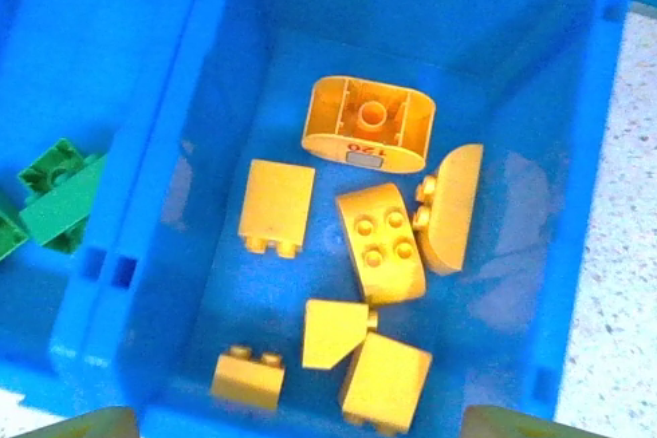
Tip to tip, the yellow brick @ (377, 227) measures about 6.0 centimetres.
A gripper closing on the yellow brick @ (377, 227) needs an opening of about 3.2 centimetres.
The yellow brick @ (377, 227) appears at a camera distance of 26.5 centimetres.
